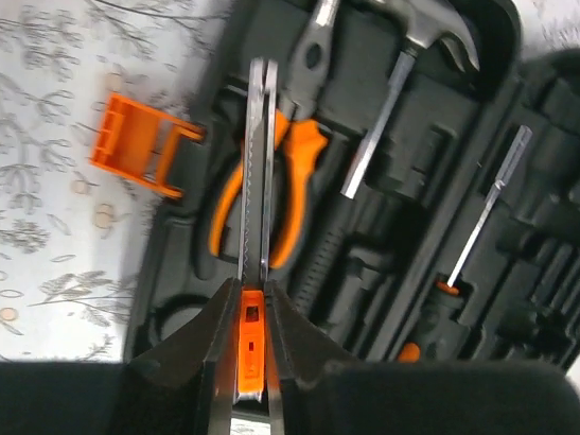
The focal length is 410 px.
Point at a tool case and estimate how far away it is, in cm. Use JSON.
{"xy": [525, 305], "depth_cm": 27.8}
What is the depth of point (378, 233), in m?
0.241
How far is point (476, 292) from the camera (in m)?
0.255
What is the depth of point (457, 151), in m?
0.217
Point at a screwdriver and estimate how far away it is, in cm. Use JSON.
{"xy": [438, 336], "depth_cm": 25.3}
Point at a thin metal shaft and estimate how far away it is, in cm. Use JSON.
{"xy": [525, 133], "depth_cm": 23.1}
